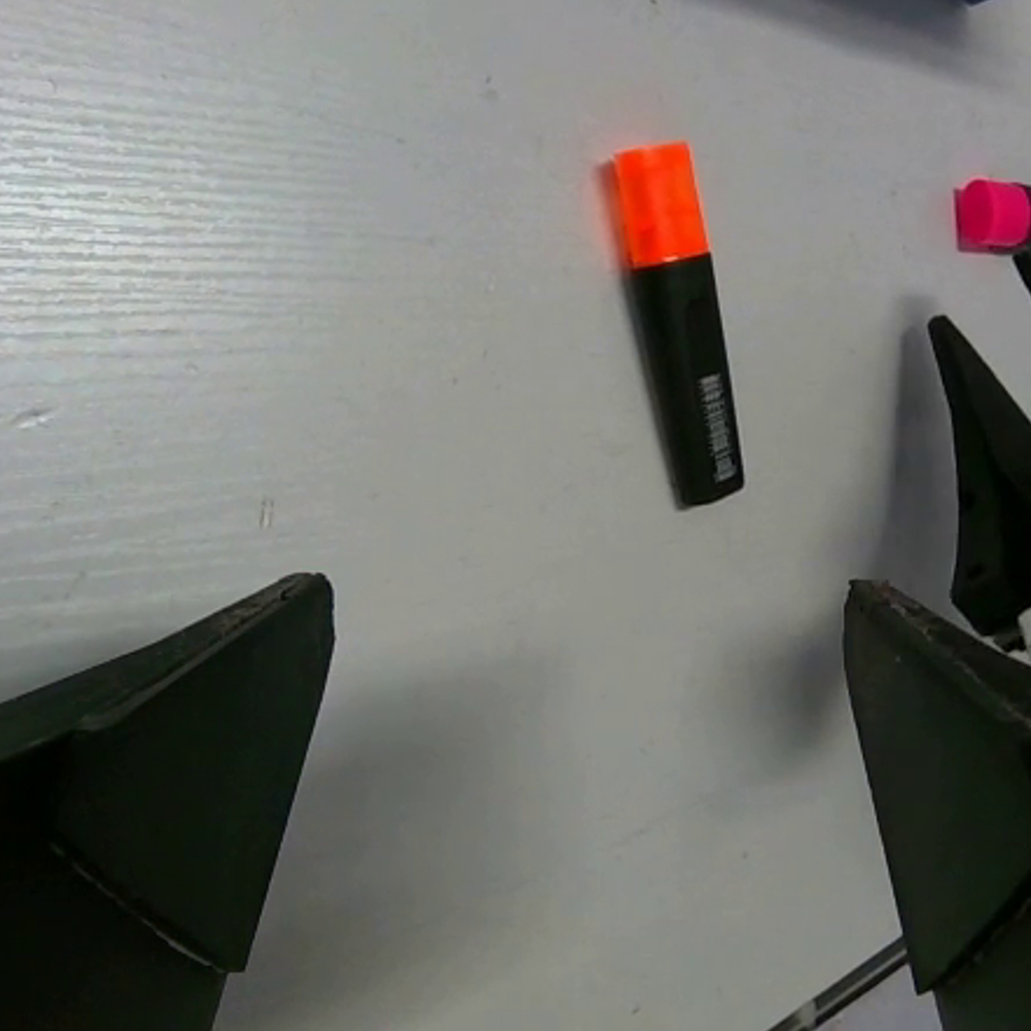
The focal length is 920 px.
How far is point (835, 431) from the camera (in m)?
0.334
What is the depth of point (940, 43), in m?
0.372
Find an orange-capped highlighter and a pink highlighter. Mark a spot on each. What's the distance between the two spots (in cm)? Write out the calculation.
Orange-capped highlighter: pixel (667, 251), depth ≈ 26.0 cm
Pink highlighter: pixel (999, 216), depth ≈ 37.5 cm
Gap in the image plane ≈ 15.0 cm
Depth gap = 37.5 - 26.0 = 11.5 cm
Straight-line distance = sqrt(gap in the image plane^2 + depth gap^2) = sqrt(15.0^2 + 11.5^2) = 18.9 cm
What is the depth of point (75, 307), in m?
0.179
